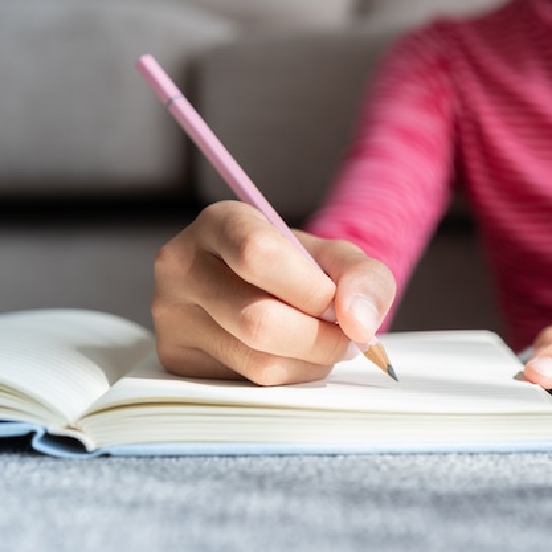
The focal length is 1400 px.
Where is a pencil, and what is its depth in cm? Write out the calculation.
Location: (234, 176)
Endpoints: (142, 57), (399, 380)
Size in the image = √((399 − 142)² + (380 − 57)²) = 413 px
Physical size ≈ 15.5 cm
Depth = focal length × physical size / size in the image = 1400 × 15.5 / 413 = 52.5 cm
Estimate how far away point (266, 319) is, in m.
0.49
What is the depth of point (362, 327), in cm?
48.3
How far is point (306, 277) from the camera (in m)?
0.49
